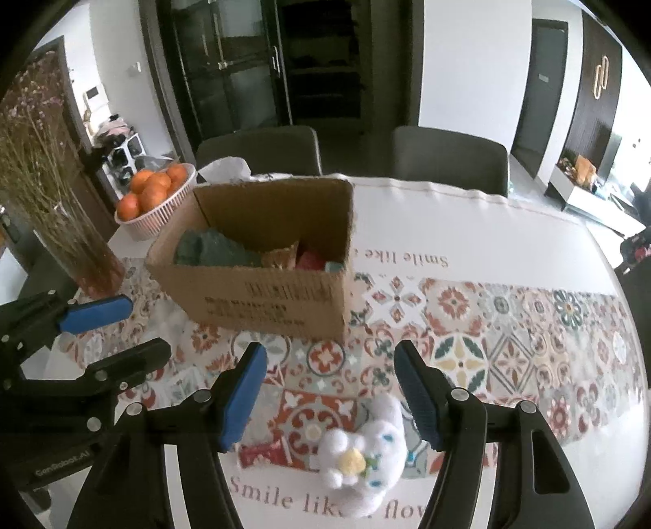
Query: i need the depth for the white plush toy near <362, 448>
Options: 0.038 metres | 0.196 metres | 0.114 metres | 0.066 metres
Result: 0.196 metres
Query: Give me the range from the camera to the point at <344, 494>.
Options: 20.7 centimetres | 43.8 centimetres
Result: 20.7 centimetres
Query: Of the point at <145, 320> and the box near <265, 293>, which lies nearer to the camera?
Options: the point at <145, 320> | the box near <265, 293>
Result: the box near <265, 293>
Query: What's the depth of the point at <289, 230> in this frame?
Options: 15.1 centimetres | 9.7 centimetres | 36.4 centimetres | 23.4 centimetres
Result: 36.4 centimetres
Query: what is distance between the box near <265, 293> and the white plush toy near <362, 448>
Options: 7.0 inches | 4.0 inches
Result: 7.0 inches
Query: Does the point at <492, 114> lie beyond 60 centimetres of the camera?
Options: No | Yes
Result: Yes
